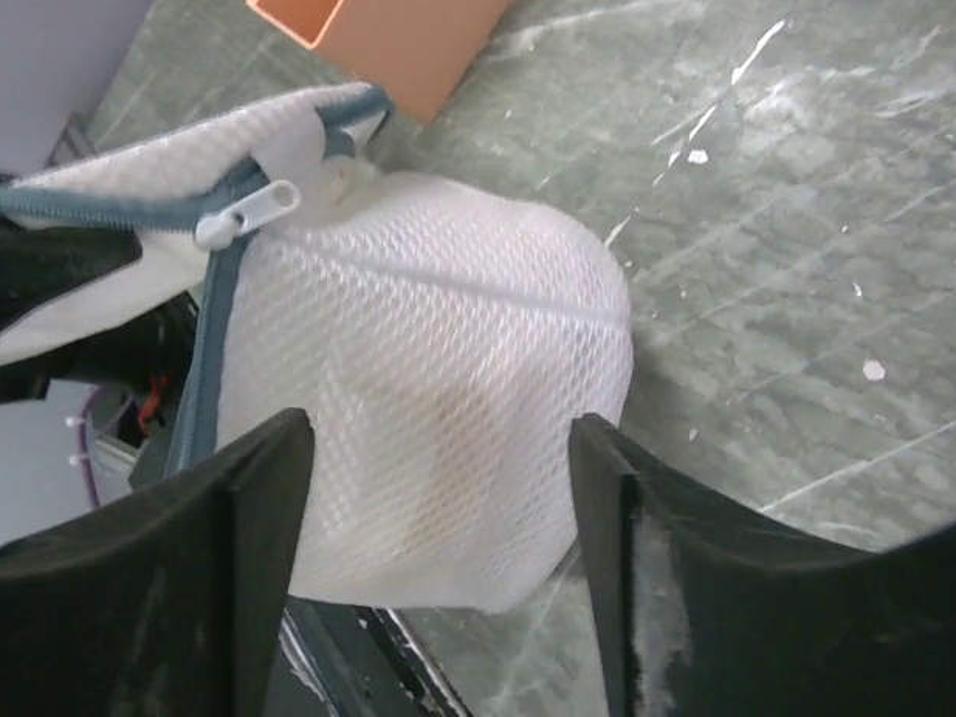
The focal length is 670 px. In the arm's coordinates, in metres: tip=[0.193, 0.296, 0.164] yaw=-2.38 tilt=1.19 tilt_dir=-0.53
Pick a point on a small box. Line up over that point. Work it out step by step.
Small box: at (397, 27)
Where the gripper would land: (556, 444)
Offset right in the picture ≈ -0.097 m
Offset up in the picture ≈ 0.208 m
Picture right, in the arm's axes = (cos(yaw), sin(yaw)) = (cos(-2.38), sin(-2.38)) = (-0.724, -0.690)
Picture up, in the arm's axes = (-sin(yaw), cos(yaw)) = (0.690, -0.724)
Move = offset right · picture right + offset up · picture up = -0.097 · (-0.724, -0.690) + 0.208 · (0.690, -0.724) = (0.214, -0.084) m
New position = tip + move = (0.193, 0.296) + (0.214, -0.084) = (0.407, 0.212) m
Length of the move = √(0.214² + (-0.084)²) = 0.230 m
Lined up already (within 0.02 m)? 0.230 ≥ 0.02, so no
